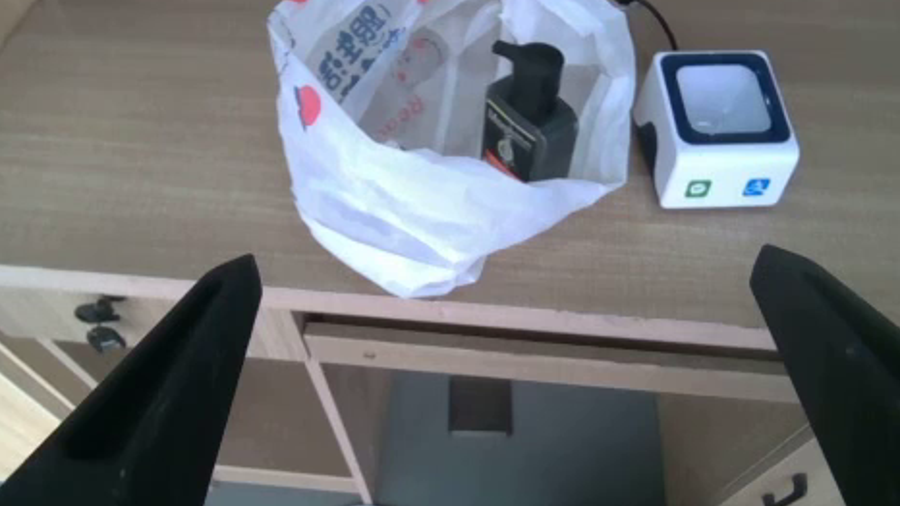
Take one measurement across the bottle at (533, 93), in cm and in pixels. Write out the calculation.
Real size: about 8.8 cm
Endpoints: (526, 180), (537, 44)
Size in pixels = sqrt((537 - 526)^2 + (180 - 44)^2) = 136 px
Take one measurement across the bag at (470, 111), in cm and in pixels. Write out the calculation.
Real size: about 26.4 cm
Endpoints: (281, 130), (633, 95)
Size in pixels = sqrt((633 - 281)^2 + (130 - 95)^2) = 354 px
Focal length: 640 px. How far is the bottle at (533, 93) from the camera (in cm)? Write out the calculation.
Depth = focal length * real size / size in pixels = 640 * 8.8 / 136 = 41.4 cm
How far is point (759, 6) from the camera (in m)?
0.648
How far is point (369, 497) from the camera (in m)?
1.043
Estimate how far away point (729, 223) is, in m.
0.495
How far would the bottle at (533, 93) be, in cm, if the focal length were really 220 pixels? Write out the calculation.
Depth = focal length * real size / size in pixels = 220 * 8.8 / 136 = 14.2 cm
